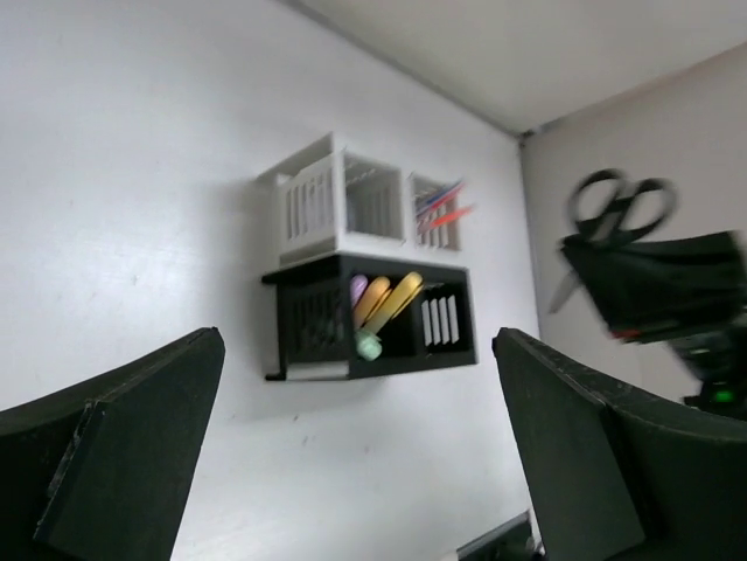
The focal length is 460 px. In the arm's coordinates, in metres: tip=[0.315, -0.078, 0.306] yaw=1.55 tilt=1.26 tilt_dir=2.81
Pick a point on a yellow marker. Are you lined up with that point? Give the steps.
Yellow marker: pixel (409, 289)
Where the gripper would land, going straight down: (108, 376)
Error right in the image ≈ 0.199 m
Error up in the image ≈ 0.078 m
Image right, in the arm's axes = (cos(yaw), sin(yaw)) = (cos(1.55), sin(1.55)) = (0.021, 1.000)
Image up, in the arm's axes = (-sin(yaw), cos(yaw)) = (-1.000, 0.021)
Move = error right * image right + error up * image up = 0.199 * (0.021, 1.000) + 0.078 * (-1.000, 0.021) = (-0.074, 0.201) m
Goal = tip + move = (0.315, -0.078) + (-0.074, 0.201) = (0.241, 0.123) m
Length of the move = sqrt((-0.074)^2 + 0.201^2) = 0.214 m
Lined up (within 0.02 m)? 0.214 >= 0.02, so no
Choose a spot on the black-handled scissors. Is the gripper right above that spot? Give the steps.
Black-handled scissors: pixel (602, 230)
Where the gripper would land, going straight down: (108, 376)
Error right in the image ≈ 0.233 m
Error up in the image ≈ 0.098 m
Image right, in the arm's axes = (cos(yaw), sin(yaw)) = (cos(1.55), sin(1.55)) = (0.021, 1.000)
Image up, in the arm's axes = (-sin(yaw), cos(yaw)) = (-1.000, 0.021)
Move = error right * image right + error up * image up = 0.233 * (0.021, 1.000) + 0.098 * (-1.000, 0.021) = (-0.093, 0.235) m
Goal = tip + move = (0.315, -0.078) + (-0.093, 0.235) = (0.222, 0.157) m
Length of the move = sqrt((-0.093)^2 + 0.235^2) = 0.253 m
Lined up (within 0.02 m)? 0.253 >= 0.02, so no
